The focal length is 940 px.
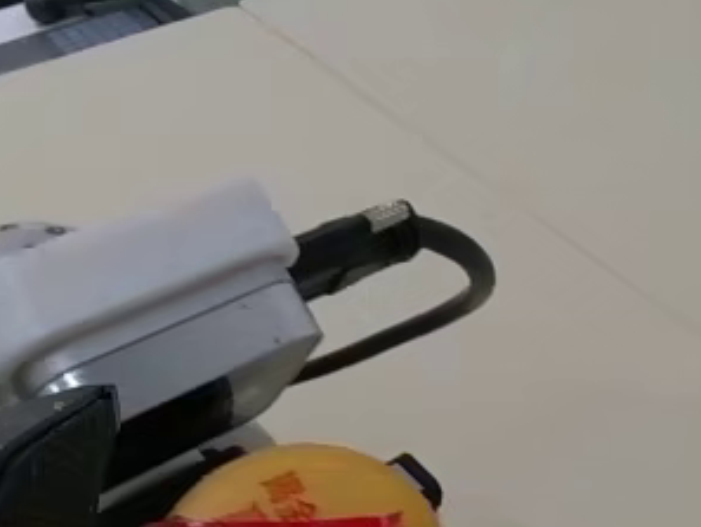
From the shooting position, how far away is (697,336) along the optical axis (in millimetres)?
404

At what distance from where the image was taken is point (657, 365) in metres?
0.39

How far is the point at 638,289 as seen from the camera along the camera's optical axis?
43.3cm

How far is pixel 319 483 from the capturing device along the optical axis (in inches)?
3.92

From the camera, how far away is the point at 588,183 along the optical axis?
1.657 feet

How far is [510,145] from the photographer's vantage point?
54.4 centimetres

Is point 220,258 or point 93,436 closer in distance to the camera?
point 93,436

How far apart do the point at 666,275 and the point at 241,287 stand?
1.125ft

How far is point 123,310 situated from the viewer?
0.13 m

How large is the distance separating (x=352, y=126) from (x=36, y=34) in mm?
677

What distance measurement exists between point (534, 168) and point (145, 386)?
41.5 centimetres

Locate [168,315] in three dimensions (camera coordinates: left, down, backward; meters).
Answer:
(0.026, 0.008, -0.134)

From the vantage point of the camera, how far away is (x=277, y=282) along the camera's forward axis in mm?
140

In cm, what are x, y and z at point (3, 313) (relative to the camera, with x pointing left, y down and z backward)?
(4.9, 0.7, -13.1)

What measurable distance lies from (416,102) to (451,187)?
9.9 centimetres

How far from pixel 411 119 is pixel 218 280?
0.45m

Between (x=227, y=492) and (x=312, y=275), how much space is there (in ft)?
0.22

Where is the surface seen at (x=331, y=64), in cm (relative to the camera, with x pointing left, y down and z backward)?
(1.2, -13.5, -64.8)

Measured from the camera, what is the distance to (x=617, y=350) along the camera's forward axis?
402mm
